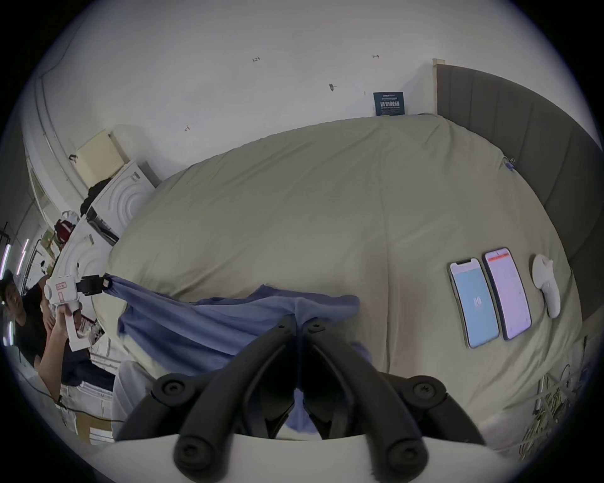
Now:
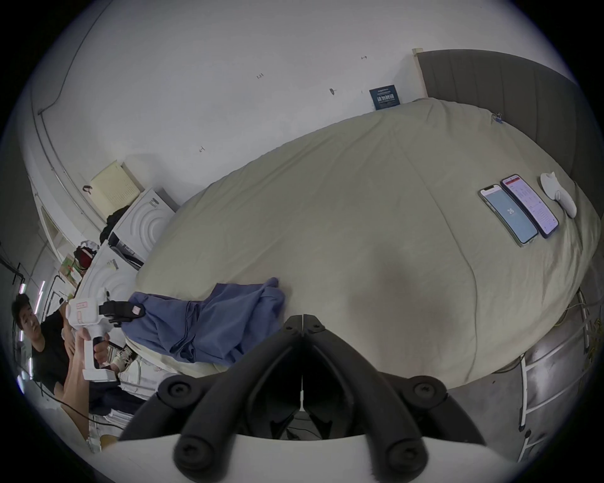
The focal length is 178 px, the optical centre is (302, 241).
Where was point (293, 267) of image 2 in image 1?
[225, 284]
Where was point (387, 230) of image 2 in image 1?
[316, 268]
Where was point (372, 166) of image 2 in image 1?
[333, 186]
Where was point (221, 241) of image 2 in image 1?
[179, 237]
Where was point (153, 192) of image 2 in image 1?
[136, 166]
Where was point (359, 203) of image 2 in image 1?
[301, 230]
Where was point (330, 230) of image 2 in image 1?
[265, 254]
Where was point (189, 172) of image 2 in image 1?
[174, 149]
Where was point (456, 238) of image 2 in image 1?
[386, 296]
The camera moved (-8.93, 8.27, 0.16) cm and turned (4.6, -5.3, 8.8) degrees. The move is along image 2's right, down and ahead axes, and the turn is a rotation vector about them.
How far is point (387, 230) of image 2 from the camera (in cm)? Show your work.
In image 1: (316, 268)
Lens distortion: too large to triangulate
Depth ≈ 28.9 cm
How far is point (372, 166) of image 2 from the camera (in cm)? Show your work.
In image 1: (333, 186)
Lens distortion: too large to triangulate
Depth ≈ 42.0 cm
